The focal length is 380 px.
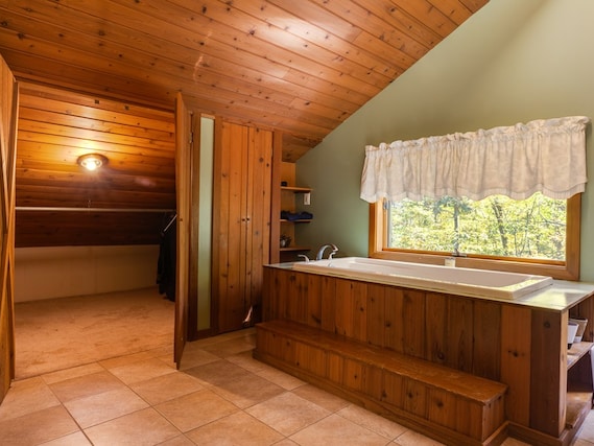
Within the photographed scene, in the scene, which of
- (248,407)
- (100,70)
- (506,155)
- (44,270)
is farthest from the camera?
(44,270)

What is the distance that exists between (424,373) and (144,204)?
12.9 ft

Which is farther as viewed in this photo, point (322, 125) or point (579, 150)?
point (322, 125)

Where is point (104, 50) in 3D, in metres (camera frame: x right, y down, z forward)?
(-1.28, -1.15, 2.51)

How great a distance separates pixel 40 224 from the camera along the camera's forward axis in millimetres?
4459

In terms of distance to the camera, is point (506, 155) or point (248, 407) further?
point (506, 155)

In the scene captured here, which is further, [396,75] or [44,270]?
[44,270]

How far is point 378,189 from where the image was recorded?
3.99 m

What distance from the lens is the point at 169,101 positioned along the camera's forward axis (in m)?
3.21

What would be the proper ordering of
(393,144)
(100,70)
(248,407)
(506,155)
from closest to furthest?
(248,407) → (100,70) → (506,155) → (393,144)

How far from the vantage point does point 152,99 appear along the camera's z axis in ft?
10.3

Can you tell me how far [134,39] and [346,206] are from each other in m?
2.68

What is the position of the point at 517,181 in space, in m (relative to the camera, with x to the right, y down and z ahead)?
(1.74, -0.33, 3.11)

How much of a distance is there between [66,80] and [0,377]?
6.45ft

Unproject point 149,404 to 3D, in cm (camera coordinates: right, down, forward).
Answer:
(-87, 108, 225)

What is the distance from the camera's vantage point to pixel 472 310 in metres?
2.17

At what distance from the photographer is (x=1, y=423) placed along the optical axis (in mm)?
1991

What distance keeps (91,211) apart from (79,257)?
2.75ft

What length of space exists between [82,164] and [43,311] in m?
1.81

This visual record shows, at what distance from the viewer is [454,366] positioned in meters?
2.23

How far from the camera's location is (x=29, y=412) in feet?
6.95

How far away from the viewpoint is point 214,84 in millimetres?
3205

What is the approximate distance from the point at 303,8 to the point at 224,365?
2671 millimetres
